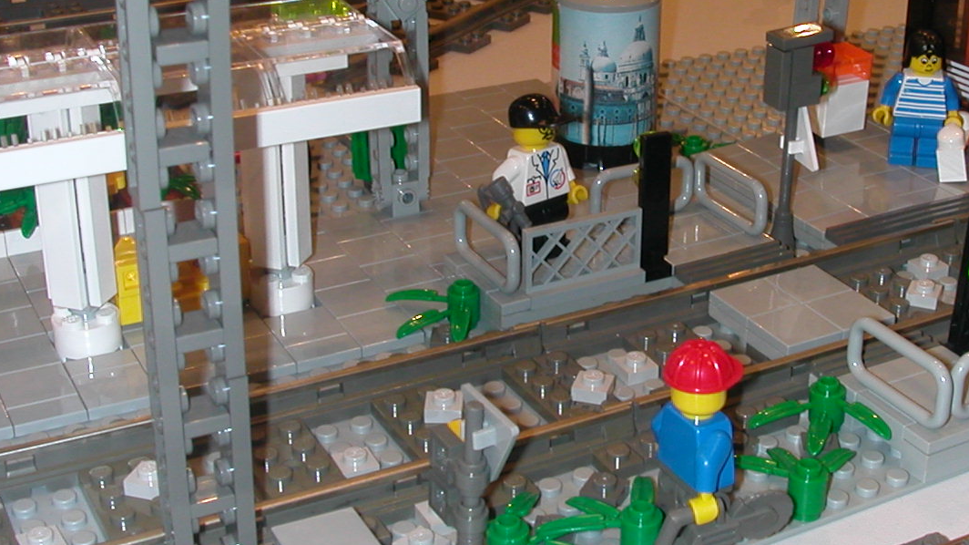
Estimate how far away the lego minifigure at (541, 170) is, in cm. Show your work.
Opposite edges: (535, 93), (535, 226)
Physical size ≈ 3.3 cm
Size in the image = 226 - 93 = 133 px
Focal length ≈ 1560 px
Depth = focal length * physical size / size in the image = 1560 * 3.3 / 133 = 38.7 cm
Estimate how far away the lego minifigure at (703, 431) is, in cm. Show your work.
Opposite edges: (707, 339), (693, 521)
Physical size ≈ 3.4 cm
Size in the image = sqrt((707 - 693)^2 + (521 - 339)^2) = 183 px
Depth = focal length * physical size / size in the image = 1560 * 3.4 / 183 = 29.0 cm
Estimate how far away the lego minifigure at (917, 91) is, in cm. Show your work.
Opposite edges: (942, 56), (887, 160)
Physical size ≈ 3.6 cm
Size in the image = sqrt((942 - 887)^2 + (160 - 56)^2) = 118 px
Depth = focal length * physical size / size in the image = 1560 * 3.6 / 118 = 47.6 cm
